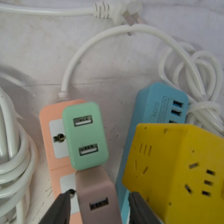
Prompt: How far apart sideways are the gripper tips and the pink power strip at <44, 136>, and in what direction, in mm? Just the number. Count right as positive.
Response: -51

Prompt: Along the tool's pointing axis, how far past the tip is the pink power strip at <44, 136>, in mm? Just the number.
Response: 49

